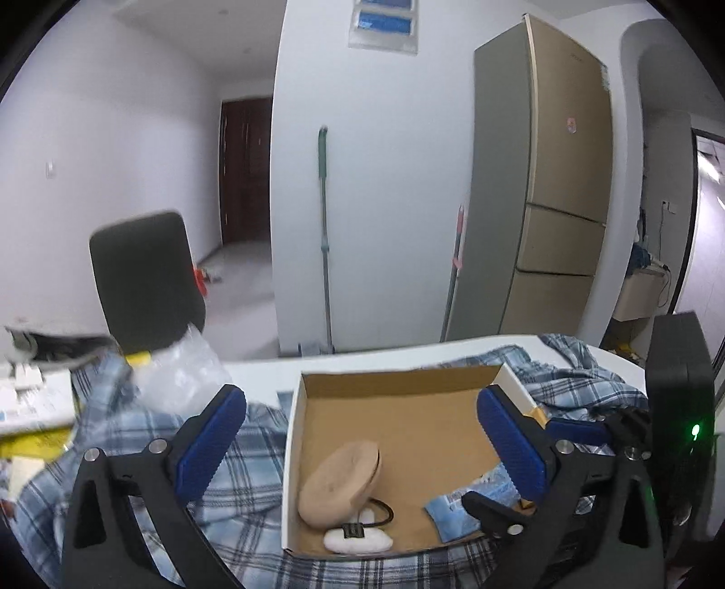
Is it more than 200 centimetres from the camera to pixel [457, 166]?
no
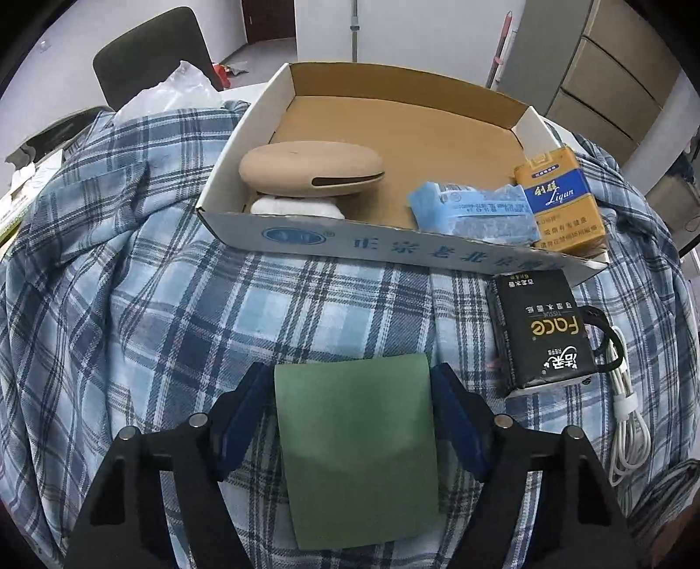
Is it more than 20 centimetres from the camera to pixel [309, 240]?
no
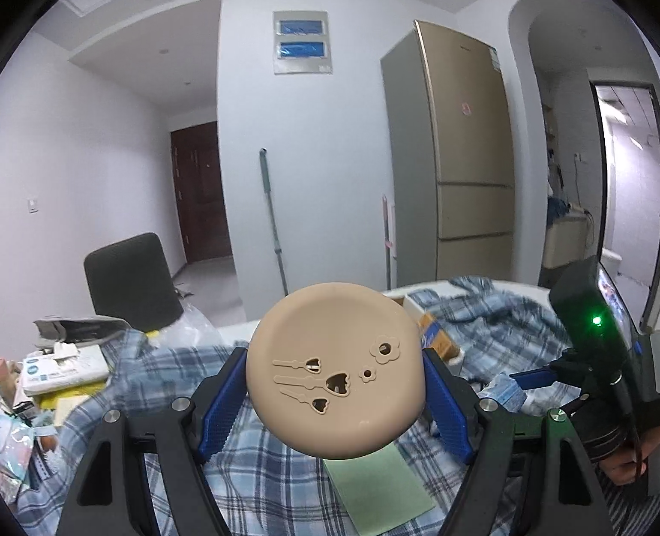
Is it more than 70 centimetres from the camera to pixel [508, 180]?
yes
